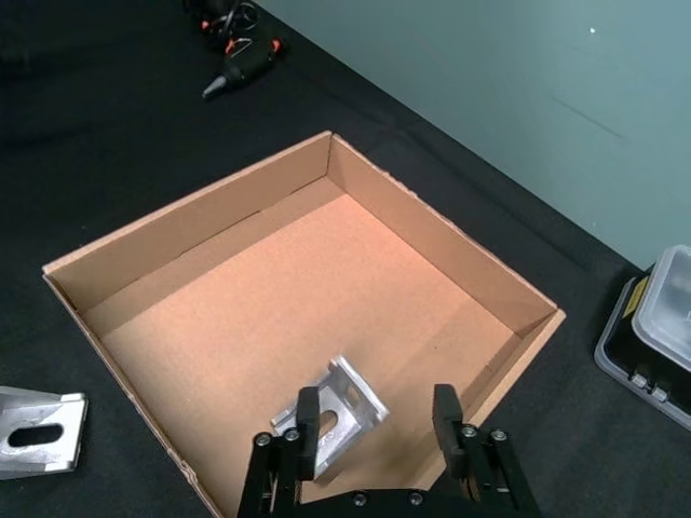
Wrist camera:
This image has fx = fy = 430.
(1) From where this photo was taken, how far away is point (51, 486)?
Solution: It's roughly 19.0cm from the lens.
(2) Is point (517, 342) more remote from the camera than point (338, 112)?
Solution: No.
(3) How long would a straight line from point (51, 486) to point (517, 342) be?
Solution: That's roughly 26.1cm.
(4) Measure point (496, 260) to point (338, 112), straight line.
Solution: Estimated: 21.4cm.
